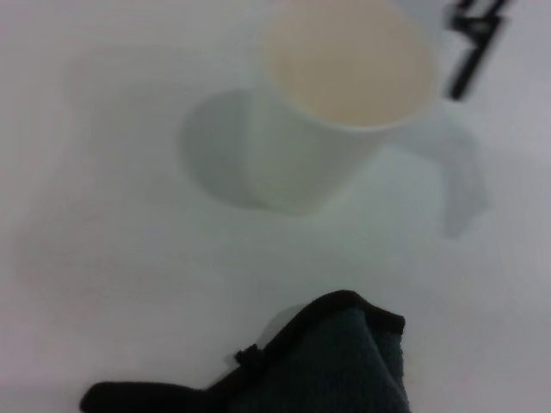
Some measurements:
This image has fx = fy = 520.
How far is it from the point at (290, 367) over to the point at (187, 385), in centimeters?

About 4.1 cm, straight-line.

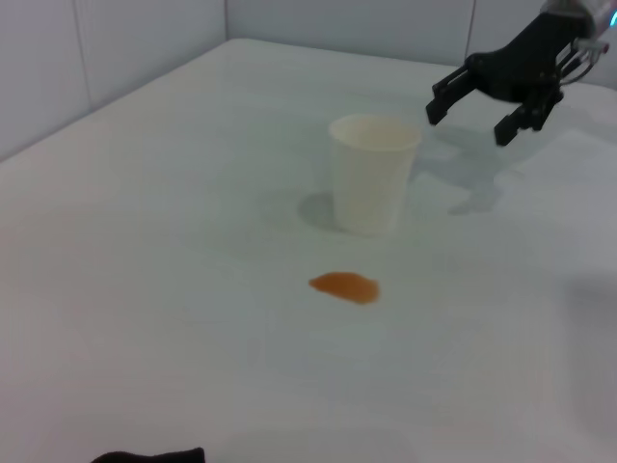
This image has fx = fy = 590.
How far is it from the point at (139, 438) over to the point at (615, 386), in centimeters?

About 27.2 cm, straight-line.

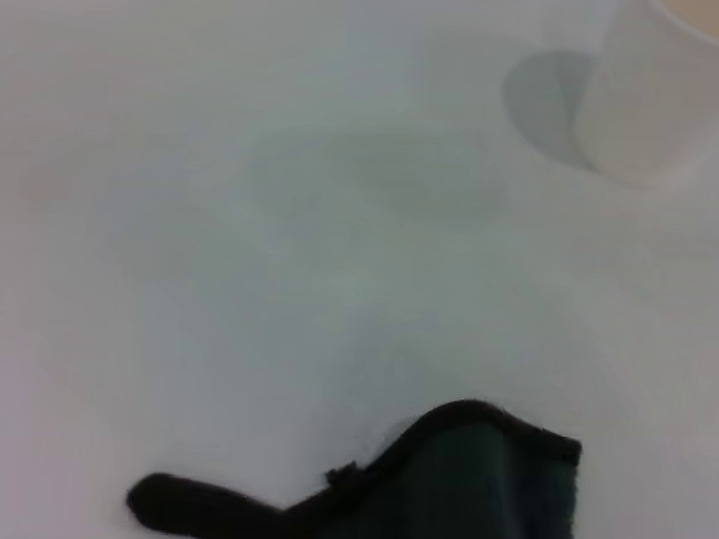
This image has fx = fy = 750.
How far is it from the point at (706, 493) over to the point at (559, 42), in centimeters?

About 20.9 cm, straight-line.

